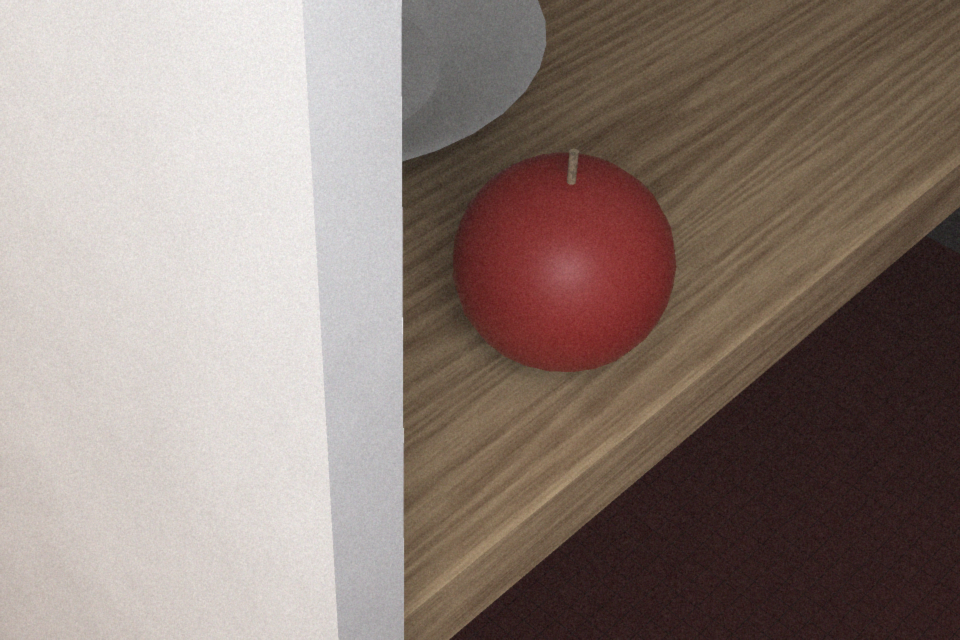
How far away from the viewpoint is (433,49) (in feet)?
1.787

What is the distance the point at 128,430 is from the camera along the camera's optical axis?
359mm

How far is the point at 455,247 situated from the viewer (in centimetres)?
41.9

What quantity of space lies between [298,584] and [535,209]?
0.405ft

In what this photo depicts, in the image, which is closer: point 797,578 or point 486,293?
point 486,293

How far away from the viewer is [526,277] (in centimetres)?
39.6

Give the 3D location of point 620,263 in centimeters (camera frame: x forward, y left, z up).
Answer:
(39.7, -3.7, 1.5)

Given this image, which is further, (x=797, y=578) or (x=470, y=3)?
(x=797, y=578)

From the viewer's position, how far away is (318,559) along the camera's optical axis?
1.038 ft

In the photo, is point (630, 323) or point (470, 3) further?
point (470, 3)

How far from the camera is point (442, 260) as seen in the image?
0.468m

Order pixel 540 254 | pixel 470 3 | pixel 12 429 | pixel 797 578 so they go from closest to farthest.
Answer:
pixel 540 254 → pixel 12 429 → pixel 470 3 → pixel 797 578

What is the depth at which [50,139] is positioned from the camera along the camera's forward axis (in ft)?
1.008

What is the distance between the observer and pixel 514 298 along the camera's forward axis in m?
0.399

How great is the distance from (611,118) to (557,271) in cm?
14.5

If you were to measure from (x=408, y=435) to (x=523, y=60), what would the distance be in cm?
16.0

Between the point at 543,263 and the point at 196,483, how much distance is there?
0.109 meters

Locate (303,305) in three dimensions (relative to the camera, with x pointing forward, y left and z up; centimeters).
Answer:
(26.5, 3.1, 0.3)

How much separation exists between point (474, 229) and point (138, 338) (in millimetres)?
113

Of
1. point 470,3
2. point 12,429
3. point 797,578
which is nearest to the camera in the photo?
point 12,429

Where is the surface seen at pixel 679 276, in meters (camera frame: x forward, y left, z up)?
(0.466, -0.062, 0.013)

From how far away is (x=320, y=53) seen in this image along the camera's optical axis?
0.228m
